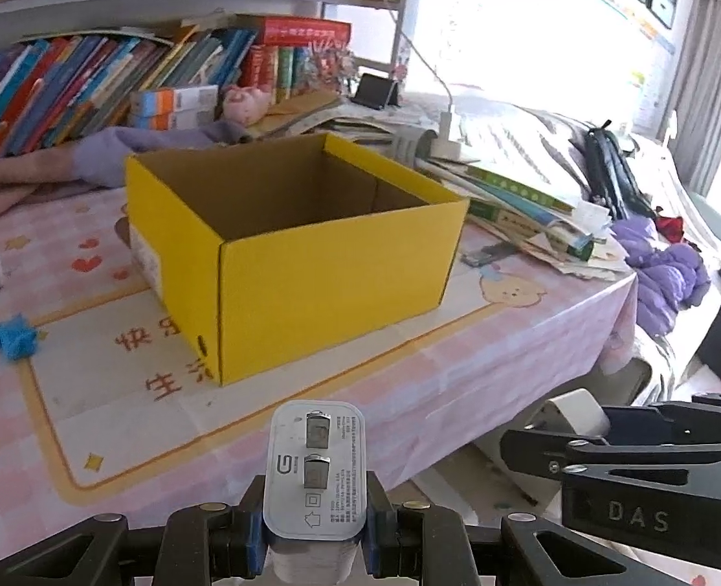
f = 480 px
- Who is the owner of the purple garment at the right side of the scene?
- The photo does not show who owns it, so I cannot tell.
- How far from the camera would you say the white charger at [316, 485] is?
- 10.9 centimetres.
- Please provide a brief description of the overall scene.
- The photo shows a cluttered indoor space with a table covered by a pink and white patterned tablecloth, on which an open yellow box stands. Books line the back left, while papers and more books are piled to the right of the box. Black gripper parts are visible along the bottom edge, holding a white electrical plug.
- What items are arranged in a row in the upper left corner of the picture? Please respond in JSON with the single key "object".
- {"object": "books"}
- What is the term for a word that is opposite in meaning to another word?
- Such a word is called an antonym.
